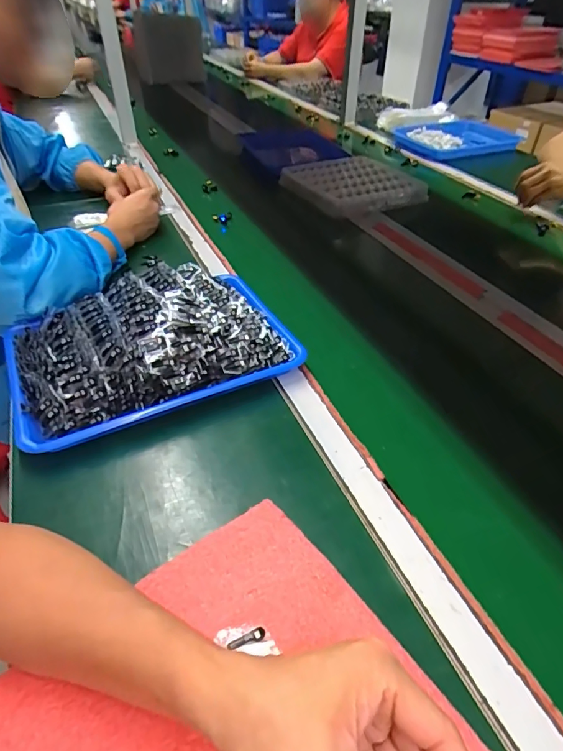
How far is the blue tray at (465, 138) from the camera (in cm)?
138.9
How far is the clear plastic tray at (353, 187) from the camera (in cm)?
107.7
